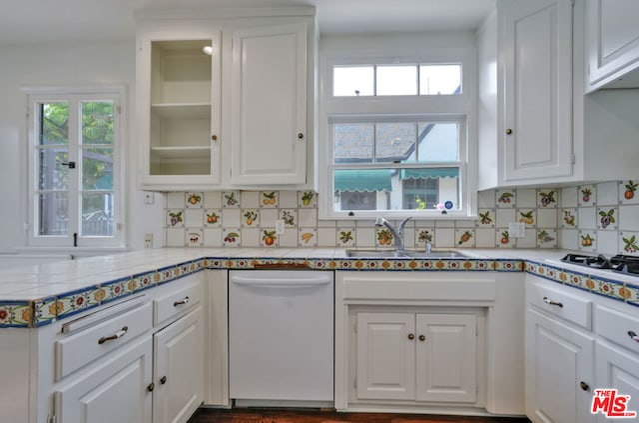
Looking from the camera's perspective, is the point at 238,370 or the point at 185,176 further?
the point at 185,176

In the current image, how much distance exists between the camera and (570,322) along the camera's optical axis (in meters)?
1.29

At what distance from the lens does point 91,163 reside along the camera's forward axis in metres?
2.28

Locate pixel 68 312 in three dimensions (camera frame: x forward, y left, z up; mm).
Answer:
(862, 705, -283)

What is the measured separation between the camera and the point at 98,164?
2279 millimetres

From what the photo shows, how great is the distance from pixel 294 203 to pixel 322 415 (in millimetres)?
1289

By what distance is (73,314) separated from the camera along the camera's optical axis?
2.89 feet

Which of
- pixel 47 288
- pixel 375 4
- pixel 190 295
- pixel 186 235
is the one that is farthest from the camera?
pixel 186 235

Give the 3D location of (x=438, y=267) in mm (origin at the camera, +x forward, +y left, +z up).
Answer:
(1597, -620, -291)

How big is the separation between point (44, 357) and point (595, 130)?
7.62 feet

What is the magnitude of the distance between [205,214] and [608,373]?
88.6 inches

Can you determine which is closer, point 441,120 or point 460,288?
point 460,288

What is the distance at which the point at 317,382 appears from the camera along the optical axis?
165 cm

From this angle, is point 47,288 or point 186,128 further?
point 186,128

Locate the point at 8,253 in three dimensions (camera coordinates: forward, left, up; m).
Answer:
(2.29, 2.32, -0.31)

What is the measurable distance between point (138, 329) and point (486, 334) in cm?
164

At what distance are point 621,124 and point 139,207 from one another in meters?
2.92

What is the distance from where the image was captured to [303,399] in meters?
1.66

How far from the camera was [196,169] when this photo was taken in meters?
2.19

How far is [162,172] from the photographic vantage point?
2146mm

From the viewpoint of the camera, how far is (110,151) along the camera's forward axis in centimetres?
228

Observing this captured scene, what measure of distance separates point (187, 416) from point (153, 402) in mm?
334

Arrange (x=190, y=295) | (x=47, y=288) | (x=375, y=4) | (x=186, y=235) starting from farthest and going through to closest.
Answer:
(x=186, y=235), (x=375, y=4), (x=190, y=295), (x=47, y=288)
